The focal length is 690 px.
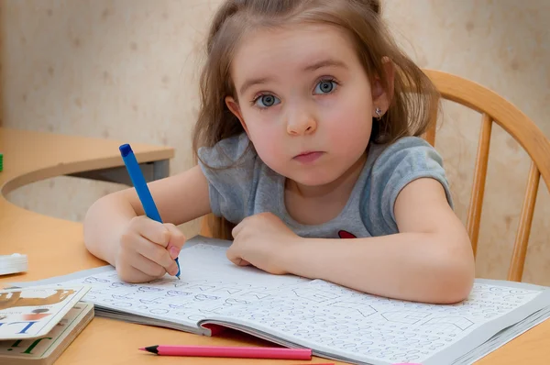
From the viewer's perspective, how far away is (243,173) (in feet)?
3.54

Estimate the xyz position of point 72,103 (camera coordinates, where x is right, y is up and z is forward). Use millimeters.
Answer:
(-718, 282, 2467)

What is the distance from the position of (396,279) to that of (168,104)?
1.56 meters

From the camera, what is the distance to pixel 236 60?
93cm

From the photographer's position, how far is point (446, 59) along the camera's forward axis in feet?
5.25

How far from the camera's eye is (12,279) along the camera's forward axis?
754 mm

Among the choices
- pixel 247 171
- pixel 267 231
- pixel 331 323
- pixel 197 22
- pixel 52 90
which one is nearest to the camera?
pixel 331 323

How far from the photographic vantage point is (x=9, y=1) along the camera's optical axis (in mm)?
2619

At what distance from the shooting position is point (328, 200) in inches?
41.1

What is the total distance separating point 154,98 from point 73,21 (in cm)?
47

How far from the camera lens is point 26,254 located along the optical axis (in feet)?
2.77

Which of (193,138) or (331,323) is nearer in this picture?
(331,323)

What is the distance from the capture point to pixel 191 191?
109cm

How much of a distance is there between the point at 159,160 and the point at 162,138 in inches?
18.6

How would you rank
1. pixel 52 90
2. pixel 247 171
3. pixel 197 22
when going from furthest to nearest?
pixel 52 90
pixel 197 22
pixel 247 171

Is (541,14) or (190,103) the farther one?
(190,103)

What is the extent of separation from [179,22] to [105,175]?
61cm

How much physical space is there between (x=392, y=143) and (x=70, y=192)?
1.85 meters

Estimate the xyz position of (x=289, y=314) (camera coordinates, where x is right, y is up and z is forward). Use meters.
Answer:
(0.01, -0.12, 0.61)

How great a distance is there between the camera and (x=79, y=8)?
92.8 inches

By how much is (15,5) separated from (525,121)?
210 centimetres

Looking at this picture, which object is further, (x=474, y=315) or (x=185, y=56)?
(x=185, y=56)

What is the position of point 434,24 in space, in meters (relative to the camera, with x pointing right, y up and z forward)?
(0.37, 0.37, 1.61)
